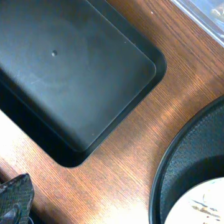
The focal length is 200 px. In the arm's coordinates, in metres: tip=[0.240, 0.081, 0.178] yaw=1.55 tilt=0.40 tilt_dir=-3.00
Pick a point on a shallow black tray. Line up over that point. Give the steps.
Shallow black tray: pixel (58, 69)
Spot straight below the gripper: (140, 127)
Gap right in the picture ≈ -0.116 m
Gap up in the picture ≈ 0.081 m
Picture right, in the arm's axes = (cos(yaw), sin(yaw)) = (cos(1.55), sin(1.55)) = (0.021, 1.000)
Picture up, in the arm's axes = (-sin(yaw), cos(yaw)) = (-1.000, 0.021)
Move = gap right × picture right + gap up × picture up = -0.116 × (0.021, 1.000) + 0.081 × (-1.000, 0.021) = (-0.083, -0.114) m
New position = tip + move = (0.240, 0.081) + (-0.083, -0.114) = (0.157, -0.033) m
Distance to move = √((-0.083)² + (-0.114)²) = 0.141 m
Lined up before the move (within 0.02 m)? 0.141 ≥ 0.02, so no
